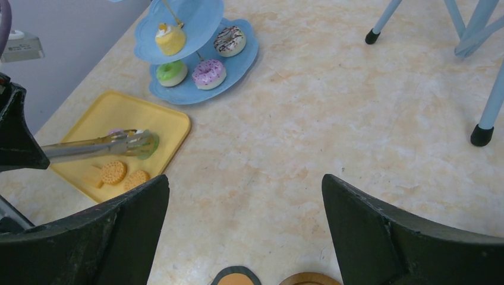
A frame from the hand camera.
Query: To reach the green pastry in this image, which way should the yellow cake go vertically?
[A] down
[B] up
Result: A
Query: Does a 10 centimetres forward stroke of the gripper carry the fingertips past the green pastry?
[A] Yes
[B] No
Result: B
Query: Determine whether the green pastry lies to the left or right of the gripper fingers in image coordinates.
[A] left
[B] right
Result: A
